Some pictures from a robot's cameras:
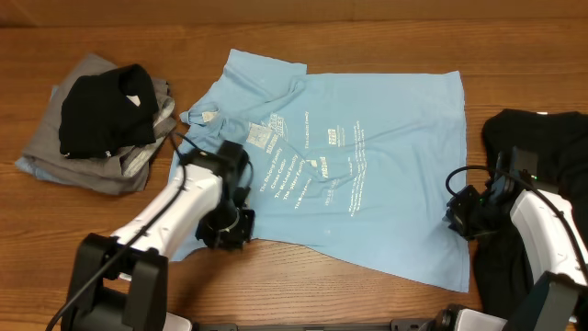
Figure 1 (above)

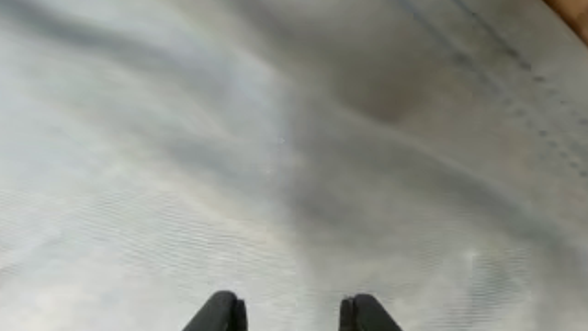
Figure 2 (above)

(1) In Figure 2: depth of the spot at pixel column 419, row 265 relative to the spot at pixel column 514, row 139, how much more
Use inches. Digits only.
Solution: 0.9
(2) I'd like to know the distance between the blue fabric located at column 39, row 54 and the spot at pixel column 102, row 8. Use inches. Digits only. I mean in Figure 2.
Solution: 0.8
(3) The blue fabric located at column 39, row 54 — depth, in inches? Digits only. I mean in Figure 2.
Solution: 5.0
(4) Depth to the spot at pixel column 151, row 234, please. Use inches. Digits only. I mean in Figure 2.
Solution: 6.1
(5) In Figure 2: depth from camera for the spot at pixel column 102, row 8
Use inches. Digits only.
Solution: 4.6
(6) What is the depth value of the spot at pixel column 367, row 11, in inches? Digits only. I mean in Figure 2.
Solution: 4.2
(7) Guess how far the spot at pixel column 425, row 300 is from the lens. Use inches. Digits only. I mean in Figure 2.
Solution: 5.8
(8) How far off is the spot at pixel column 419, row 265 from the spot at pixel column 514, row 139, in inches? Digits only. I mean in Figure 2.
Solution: 1.6
